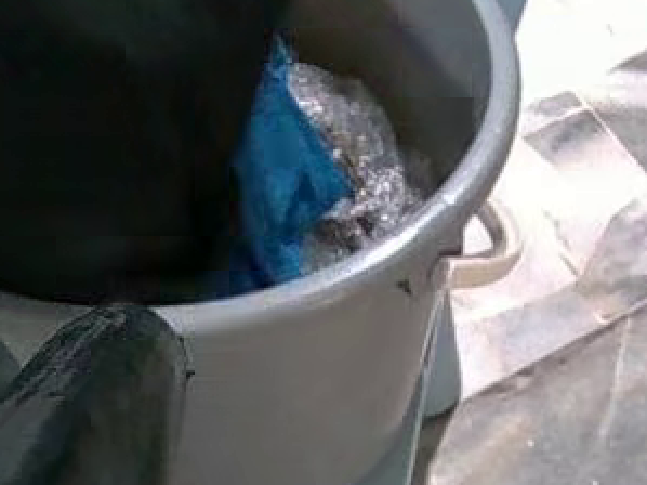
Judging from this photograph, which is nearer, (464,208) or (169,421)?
(169,421)

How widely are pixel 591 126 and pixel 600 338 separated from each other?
35.1 cm

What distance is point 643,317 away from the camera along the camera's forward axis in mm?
1018

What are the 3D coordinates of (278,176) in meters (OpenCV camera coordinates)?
(-0.021, -0.030, 0.420)

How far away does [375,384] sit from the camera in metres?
0.48

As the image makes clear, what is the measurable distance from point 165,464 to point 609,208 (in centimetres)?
110.1

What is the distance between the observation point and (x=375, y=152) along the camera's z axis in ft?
1.74

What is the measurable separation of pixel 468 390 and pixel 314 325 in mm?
641

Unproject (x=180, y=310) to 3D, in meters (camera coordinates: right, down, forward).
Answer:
(-0.053, 0.027, 0.335)

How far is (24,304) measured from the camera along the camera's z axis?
0.35 meters

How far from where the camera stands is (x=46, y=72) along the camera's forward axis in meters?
0.29

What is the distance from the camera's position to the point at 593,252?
1.08 meters

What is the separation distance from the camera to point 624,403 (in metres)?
0.95

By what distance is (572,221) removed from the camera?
3.650 feet

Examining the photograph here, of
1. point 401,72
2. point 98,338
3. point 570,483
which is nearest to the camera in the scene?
point 98,338

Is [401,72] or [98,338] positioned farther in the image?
[401,72]

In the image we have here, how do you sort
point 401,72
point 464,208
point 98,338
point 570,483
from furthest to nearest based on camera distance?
1. point 570,483
2. point 401,72
3. point 464,208
4. point 98,338

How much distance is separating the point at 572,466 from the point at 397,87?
53.7cm

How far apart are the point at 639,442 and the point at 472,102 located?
0.59 meters

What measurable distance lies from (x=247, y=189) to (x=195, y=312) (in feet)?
0.28

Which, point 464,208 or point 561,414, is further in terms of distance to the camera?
point 561,414

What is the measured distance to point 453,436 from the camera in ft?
3.07

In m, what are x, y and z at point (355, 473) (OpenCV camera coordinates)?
(0.023, 0.161, 0.597)
